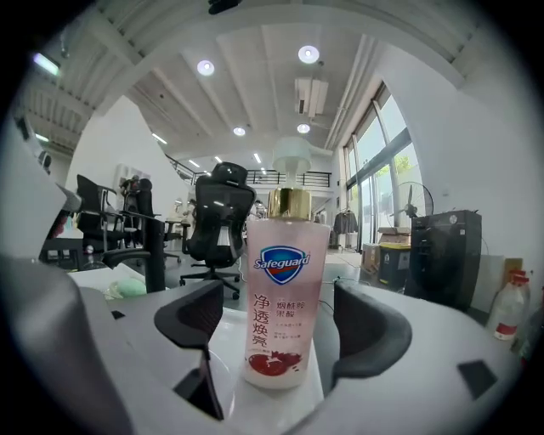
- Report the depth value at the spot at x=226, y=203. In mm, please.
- Roughly 1030 mm from the viewpoint.
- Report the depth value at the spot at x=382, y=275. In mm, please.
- Roughly 1477 mm from the viewpoint.
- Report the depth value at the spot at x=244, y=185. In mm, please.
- Roughly 1100 mm from the viewpoint.
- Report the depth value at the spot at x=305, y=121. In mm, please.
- Roughly 5039 mm from the viewpoint.
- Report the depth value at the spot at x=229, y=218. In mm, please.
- Roughly 1062 mm from the viewpoint.
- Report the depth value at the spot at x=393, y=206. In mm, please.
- Roughly 2432 mm from the viewpoint.
